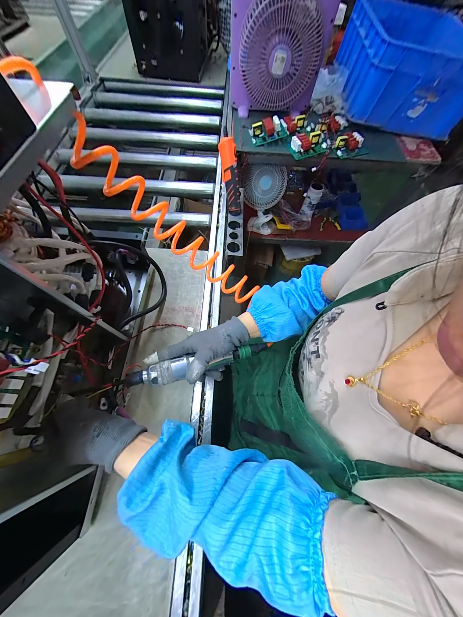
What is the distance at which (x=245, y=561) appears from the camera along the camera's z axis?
190mm

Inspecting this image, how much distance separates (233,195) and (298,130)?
1.338 feet

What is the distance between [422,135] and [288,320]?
981mm

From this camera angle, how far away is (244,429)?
1.587ft

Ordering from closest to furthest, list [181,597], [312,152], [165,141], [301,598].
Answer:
[301,598] → [181,597] → [312,152] → [165,141]

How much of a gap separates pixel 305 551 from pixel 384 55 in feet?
3.76

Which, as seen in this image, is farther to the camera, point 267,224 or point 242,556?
point 267,224

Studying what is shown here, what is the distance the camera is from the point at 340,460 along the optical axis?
200mm

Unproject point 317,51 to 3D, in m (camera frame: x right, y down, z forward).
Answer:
(0.285, -0.856, 0.668)

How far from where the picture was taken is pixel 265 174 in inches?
31.61

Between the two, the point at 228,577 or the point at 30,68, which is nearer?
the point at 228,577

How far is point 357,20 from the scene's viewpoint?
778mm

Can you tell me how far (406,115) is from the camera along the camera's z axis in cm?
71.7

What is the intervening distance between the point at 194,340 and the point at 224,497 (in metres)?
0.20

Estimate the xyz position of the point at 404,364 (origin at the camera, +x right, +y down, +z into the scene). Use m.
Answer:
(0.154, 0.050, 0.179)

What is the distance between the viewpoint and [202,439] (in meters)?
0.38

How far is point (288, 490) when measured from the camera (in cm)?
20.1

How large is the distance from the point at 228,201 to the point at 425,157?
0.75 metres

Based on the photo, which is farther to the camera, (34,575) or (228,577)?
(34,575)

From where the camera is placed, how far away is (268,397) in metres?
0.46

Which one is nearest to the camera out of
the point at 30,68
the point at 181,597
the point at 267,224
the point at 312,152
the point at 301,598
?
the point at 301,598

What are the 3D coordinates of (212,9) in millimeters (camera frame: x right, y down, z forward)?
(-81, -1254, 843)

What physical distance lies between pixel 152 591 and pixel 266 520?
0.28 meters
